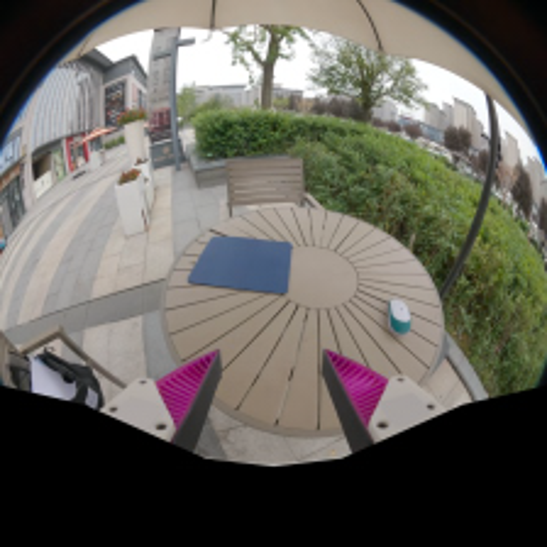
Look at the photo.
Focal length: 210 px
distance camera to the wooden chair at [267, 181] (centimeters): 120.7
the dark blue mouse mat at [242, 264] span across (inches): 10.1
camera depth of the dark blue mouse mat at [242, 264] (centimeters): 57.2
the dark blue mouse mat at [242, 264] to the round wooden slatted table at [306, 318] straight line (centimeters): 22.6
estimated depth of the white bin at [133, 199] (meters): 1.798
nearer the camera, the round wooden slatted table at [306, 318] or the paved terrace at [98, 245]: round wooden slatted table
